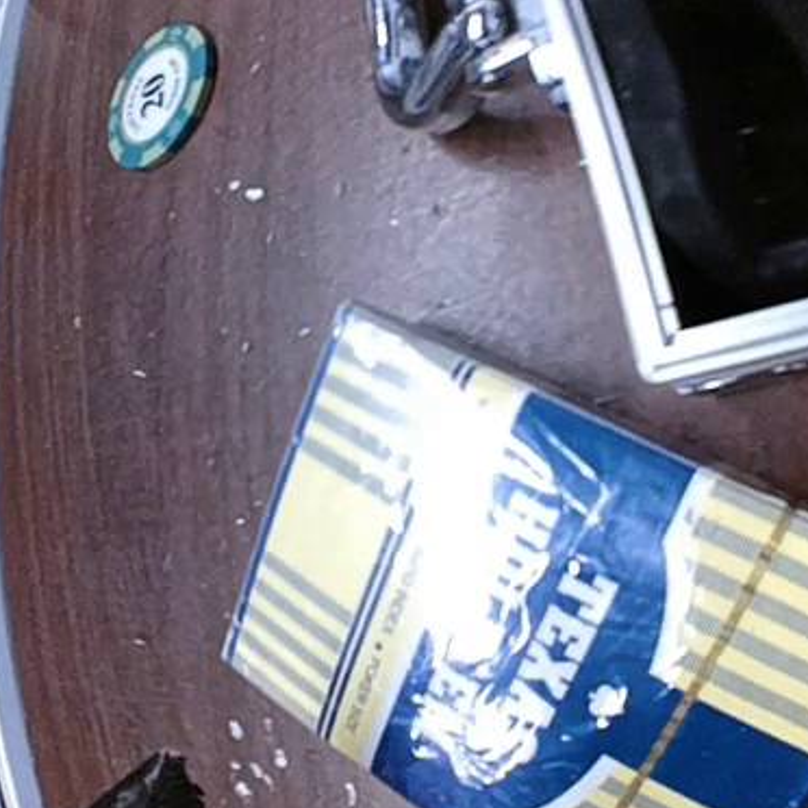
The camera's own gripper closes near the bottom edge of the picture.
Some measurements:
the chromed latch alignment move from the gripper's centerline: 0.0 in left and 3.8 in up
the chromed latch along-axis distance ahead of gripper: 1.6 in
